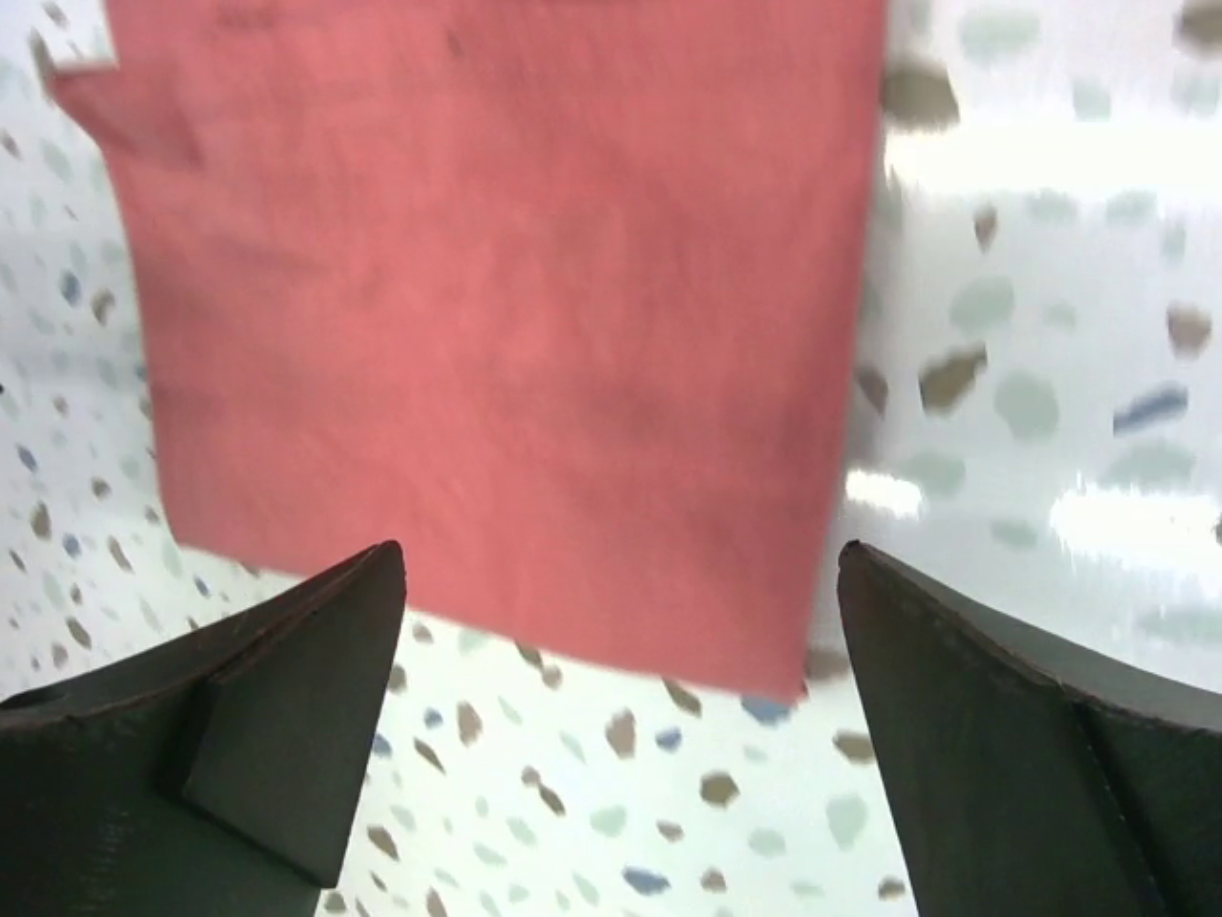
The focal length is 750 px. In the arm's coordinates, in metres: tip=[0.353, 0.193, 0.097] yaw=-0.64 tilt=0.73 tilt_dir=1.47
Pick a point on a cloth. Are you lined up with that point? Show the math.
Cloth: pixel (499, 272)
Spot straight below the gripper: (734, 468)
Offset right in the picture: about -0.080 m
Offset up in the picture: about 0.054 m
Picture right, in the arm's axes = (cos(yaw), sin(yaw)) = (cos(-0.64), sin(-0.64)) = (0.802, -0.597)
Picture up, in the arm's axes = (-sin(yaw), cos(yaw)) = (0.597, 0.802)
Move = offset right * picture right + offset up * picture up = -0.080 * (0.802, -0.597) + 0.054 * (0.597, 0.802) = (-0.032, 0.091) m
Goal = tip + move = (0.353, 0.193) + (-0.032, 0.091) = (0.321, 0.284) m
Distance to move = sqrt((-0.032)^2 + 0.091^2) = 0.096 m
Lined up (within 0.02 m)? 0.096 >= 0.02, so no
